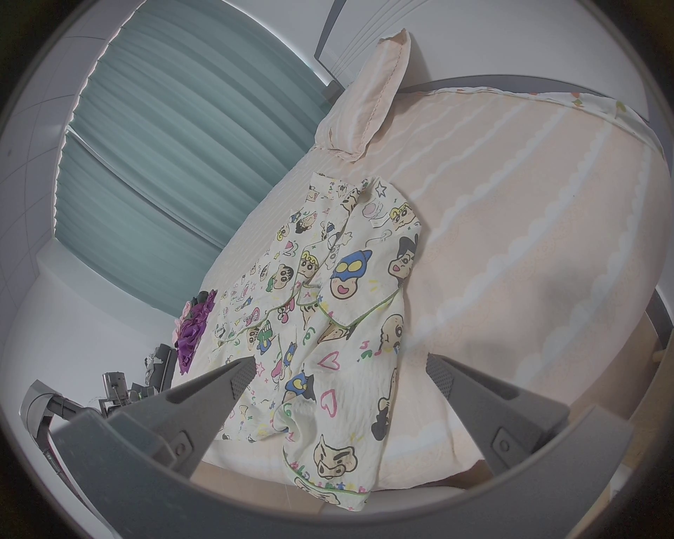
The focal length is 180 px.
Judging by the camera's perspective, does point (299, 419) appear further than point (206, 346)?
No

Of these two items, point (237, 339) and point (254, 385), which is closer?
point (254, 385)

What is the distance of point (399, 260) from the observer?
0.573 feet

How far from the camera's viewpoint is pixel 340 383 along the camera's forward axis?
13.9 cm

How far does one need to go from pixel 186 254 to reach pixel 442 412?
230.5cm

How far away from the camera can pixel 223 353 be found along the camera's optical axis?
1.227 feet

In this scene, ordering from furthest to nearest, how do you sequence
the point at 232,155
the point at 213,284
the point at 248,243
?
the point at 232,155
the point at 213,284
the point at 248,243

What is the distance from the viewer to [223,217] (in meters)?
1.52

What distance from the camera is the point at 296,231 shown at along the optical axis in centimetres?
38.6

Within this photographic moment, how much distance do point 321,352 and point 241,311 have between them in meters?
0.31

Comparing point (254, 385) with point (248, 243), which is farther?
point (248, 243)

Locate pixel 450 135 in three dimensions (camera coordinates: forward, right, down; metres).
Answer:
(0.240, 0.199, -0.236)

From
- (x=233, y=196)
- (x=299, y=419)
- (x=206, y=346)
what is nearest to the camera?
(x=299, y=419)

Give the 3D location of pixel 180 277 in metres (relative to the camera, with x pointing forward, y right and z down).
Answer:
(1.763, -1.867, 0.086)

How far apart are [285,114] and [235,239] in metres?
1.08

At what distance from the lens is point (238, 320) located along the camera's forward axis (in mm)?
372

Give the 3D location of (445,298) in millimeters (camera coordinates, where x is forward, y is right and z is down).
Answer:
(144, 96, 25)

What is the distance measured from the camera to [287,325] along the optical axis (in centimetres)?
26.3

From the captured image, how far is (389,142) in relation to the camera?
36.7 centimetres

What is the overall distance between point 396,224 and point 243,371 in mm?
209

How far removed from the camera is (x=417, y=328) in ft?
0.48

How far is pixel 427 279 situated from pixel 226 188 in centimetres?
176.4

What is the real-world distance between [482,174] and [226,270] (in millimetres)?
998
